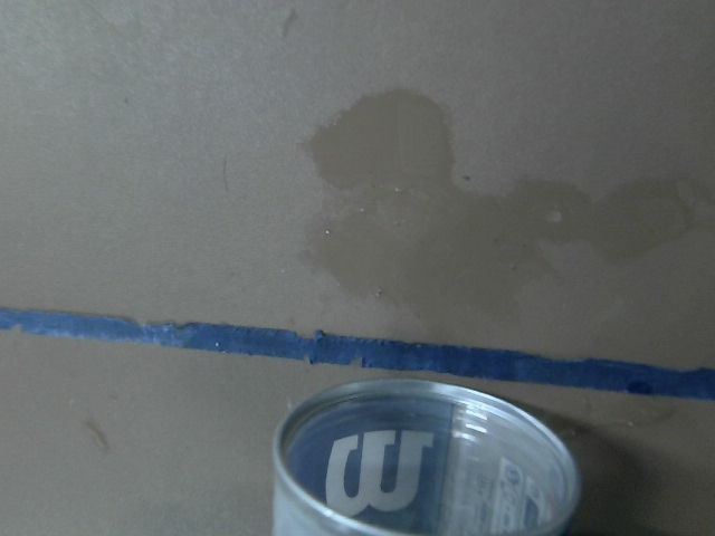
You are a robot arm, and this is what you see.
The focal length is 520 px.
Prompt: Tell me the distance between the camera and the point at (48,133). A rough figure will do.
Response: around 19 cm

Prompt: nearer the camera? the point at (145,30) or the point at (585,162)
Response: the point at (585,162)

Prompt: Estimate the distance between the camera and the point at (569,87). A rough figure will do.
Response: around 15 cm

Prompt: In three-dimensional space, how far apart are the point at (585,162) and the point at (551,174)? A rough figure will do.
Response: around 1 cm

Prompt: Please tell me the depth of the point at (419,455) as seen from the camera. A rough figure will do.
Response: around 17 cm

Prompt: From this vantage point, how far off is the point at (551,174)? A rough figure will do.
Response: around 15 cm

